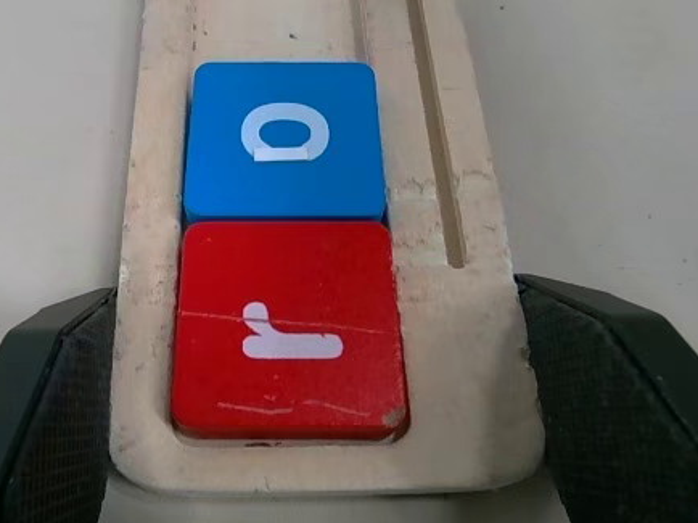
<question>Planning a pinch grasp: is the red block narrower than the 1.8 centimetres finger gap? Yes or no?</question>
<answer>no</answer>
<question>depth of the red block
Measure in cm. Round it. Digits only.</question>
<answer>9</answer>
